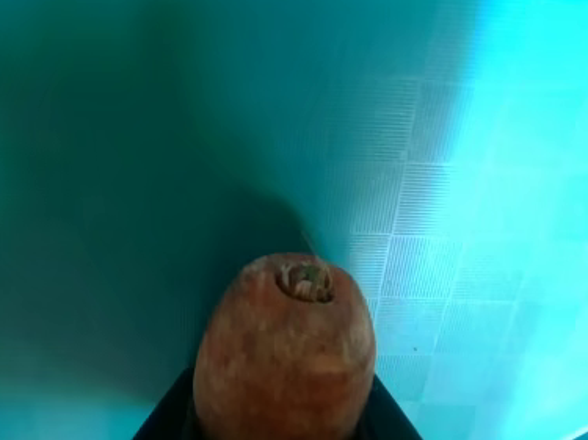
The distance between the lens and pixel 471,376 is 10.5 centimeters.
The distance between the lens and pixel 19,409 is 10.1 centimeters.
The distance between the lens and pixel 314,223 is 8.6 centimeters.
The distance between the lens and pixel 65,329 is 9.3 centimeters.
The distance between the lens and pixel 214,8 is 6.9 centimeters.
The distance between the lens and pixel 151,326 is 9.4 centimeters.
